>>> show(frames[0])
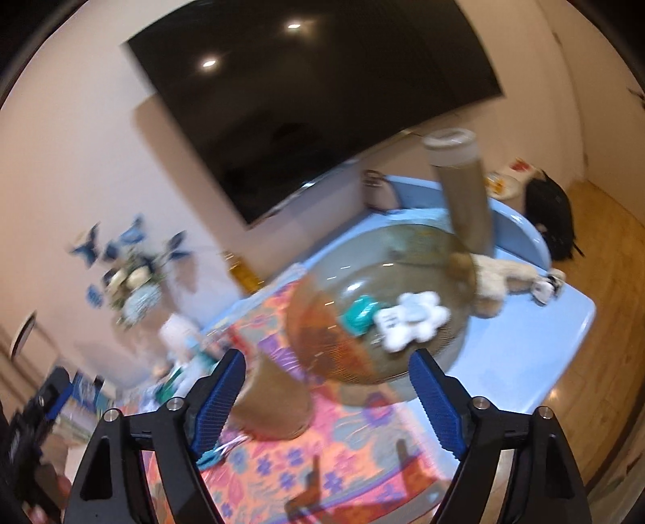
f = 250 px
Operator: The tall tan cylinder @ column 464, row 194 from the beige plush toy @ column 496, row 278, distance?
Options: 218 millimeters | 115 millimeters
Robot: 115 millimeters
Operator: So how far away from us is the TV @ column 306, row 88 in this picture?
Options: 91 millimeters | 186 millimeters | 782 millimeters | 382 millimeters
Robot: 382 millimeters
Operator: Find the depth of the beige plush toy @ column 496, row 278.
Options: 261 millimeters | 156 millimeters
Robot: 261 millimeters
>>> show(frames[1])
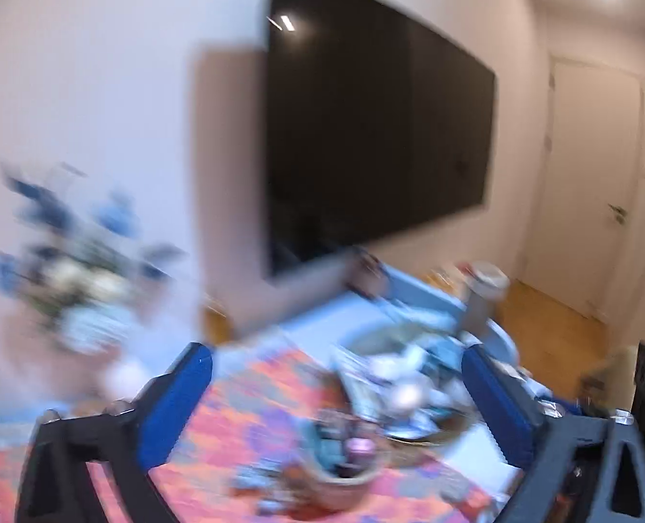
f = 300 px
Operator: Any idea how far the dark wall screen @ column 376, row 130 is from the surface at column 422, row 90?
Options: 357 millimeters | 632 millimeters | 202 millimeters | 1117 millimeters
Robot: 202 millimeters
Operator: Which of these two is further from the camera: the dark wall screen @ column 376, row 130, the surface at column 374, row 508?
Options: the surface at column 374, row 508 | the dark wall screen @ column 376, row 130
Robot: the dark wall screen @ column 376, row 130
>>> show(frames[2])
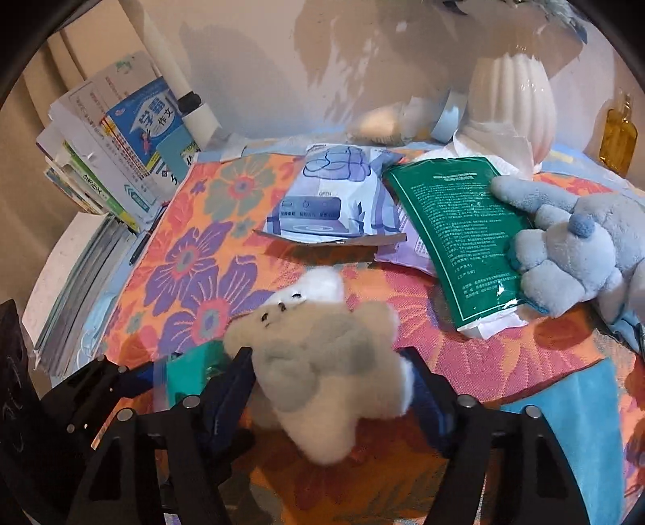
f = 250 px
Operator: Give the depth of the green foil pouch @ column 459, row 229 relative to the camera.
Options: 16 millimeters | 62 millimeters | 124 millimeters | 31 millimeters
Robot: 124 millimeters
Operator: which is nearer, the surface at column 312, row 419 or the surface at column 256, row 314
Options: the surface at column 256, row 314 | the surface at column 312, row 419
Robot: the surface at column 312, row 419
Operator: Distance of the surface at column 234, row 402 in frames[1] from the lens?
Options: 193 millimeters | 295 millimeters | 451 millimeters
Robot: 451 millimeters
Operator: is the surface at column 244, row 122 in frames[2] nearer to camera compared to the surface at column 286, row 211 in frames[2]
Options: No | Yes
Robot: No
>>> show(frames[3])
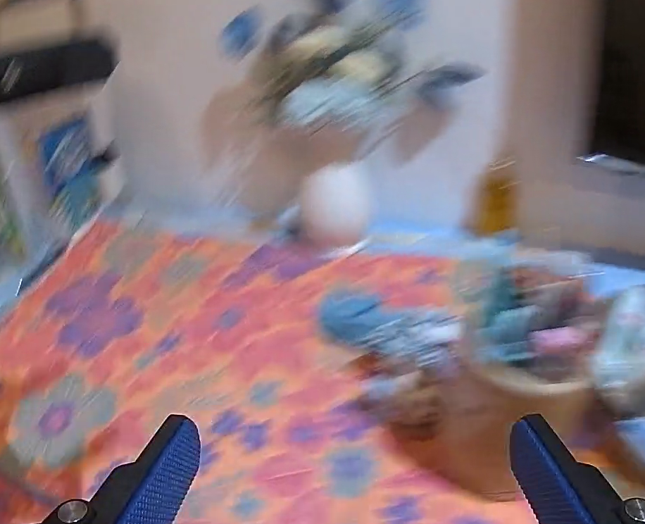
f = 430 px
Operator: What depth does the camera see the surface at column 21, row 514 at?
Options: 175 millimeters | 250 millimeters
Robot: 250 millimeters
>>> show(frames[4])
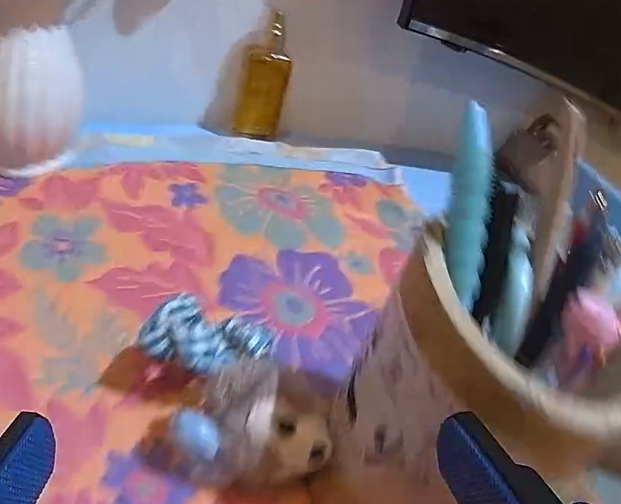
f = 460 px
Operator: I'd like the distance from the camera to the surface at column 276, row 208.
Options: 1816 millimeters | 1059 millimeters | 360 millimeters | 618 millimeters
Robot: 360 millimeters
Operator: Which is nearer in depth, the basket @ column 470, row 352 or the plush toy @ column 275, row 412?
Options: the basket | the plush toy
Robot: the basket
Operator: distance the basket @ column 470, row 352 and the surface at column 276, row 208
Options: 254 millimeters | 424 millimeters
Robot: 254 millimeters
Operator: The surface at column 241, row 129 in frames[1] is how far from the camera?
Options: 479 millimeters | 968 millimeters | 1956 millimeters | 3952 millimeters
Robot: 479 millimeters
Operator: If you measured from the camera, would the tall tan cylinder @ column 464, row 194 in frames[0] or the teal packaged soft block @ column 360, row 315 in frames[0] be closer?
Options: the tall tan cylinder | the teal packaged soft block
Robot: the tall tan cylinder
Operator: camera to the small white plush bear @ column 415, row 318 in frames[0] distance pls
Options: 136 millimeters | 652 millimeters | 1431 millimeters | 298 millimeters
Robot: 298 millimeters
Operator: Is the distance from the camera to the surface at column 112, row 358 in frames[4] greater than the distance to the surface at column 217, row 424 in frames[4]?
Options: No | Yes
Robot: Yes
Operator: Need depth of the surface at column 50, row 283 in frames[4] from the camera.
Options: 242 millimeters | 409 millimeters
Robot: 242 millimeters
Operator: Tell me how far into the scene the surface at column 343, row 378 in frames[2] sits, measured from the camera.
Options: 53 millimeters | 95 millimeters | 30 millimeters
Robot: 95 millimeters
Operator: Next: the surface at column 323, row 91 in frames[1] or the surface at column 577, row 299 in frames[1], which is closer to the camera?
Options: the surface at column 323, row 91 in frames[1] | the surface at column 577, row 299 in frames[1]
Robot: the surface at column 323, row 91 in frames[1]
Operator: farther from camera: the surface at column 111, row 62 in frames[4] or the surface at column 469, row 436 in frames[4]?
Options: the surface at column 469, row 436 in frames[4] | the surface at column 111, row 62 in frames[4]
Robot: the surface at column 111, row 62 in frames[4]
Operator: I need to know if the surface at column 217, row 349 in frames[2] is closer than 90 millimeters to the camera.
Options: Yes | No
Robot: No
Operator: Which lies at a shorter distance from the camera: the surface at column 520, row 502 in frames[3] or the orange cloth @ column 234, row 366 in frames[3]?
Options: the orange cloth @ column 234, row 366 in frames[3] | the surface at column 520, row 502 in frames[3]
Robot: the surface at column 520, row 502 in frames[3]
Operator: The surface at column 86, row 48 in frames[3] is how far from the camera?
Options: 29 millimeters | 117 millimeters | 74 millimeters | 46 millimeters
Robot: 117 millimeters
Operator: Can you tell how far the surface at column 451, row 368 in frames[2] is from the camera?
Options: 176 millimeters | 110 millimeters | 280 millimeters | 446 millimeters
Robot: 110 millimeters
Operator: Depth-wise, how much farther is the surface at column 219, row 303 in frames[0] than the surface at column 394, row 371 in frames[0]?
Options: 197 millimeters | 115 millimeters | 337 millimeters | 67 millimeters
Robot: 337 millimeters
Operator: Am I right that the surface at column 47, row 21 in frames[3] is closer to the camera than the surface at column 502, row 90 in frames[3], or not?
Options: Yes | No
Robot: No
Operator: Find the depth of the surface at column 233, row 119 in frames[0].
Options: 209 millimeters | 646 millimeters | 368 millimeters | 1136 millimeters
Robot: 368 millimeters
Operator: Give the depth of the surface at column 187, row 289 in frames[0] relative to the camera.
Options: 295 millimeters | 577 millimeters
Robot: 577 millimeters
